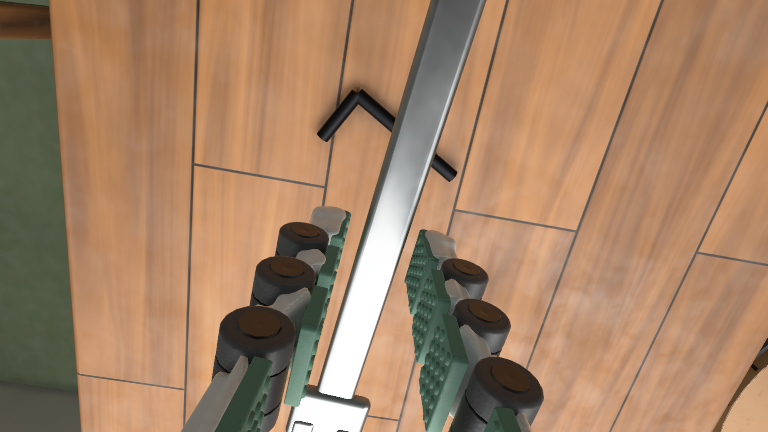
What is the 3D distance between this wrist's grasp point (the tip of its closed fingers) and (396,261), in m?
0.017

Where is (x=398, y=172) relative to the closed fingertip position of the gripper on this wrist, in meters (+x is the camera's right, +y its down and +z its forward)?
(0.007, -0.033, 0.003)

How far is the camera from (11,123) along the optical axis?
116.4 cm

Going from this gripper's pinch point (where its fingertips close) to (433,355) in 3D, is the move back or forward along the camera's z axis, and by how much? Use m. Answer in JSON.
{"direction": "back", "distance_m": 0.036}

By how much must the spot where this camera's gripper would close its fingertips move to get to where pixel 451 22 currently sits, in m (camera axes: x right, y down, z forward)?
(0.022, -0.076, -0.014)

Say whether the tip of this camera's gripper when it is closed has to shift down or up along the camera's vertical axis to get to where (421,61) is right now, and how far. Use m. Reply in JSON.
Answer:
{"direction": "up", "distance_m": 0.066}

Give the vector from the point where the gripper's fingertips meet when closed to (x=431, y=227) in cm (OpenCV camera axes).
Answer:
(4.7, -0.7, 27.9)

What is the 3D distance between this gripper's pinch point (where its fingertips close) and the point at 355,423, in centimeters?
8.0

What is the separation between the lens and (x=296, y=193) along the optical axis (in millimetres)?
416

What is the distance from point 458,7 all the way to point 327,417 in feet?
0.529

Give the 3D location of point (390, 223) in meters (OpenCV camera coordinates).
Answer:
(0.002, 0.003, 0.158)

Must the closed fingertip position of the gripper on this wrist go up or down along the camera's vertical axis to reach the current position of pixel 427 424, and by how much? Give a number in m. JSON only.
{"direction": "down", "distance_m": 0.030}

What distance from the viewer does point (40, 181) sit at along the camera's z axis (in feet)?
4.003

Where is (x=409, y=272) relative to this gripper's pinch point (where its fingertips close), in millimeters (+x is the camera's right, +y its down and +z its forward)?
(11, 2, 16)

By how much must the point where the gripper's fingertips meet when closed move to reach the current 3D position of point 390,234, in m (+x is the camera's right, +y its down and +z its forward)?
(0.004, -0.012, 0.011)

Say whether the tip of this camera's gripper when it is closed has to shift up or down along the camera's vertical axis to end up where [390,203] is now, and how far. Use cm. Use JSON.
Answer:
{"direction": "up", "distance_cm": 2.3}

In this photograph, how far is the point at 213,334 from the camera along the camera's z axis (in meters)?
0.472

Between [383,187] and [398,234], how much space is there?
0.018 m

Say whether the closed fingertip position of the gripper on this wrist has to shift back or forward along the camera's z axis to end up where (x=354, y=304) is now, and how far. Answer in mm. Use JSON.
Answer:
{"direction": "forward", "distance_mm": 22}
